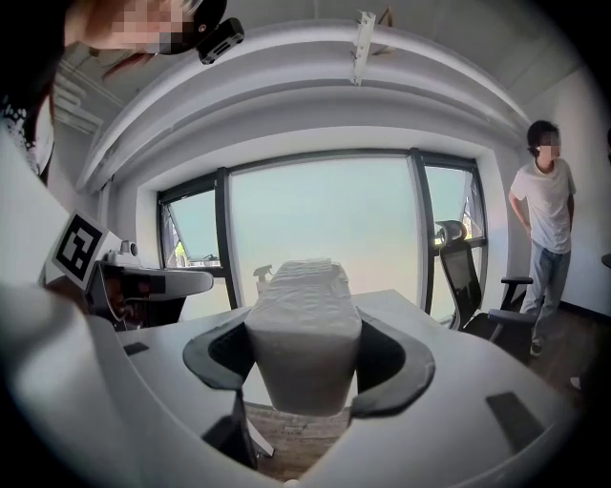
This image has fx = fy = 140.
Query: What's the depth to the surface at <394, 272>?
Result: 41.3 in
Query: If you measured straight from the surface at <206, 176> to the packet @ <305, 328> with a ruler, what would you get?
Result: 57.3 in
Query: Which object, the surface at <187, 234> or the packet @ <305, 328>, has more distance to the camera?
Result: the surface at <187, 234>
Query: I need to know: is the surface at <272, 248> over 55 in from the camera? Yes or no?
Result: no
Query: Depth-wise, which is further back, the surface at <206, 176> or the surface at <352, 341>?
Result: the surface at <206, 176>
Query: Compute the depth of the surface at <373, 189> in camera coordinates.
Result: 40.7 in
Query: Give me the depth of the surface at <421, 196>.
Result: 36.3 in
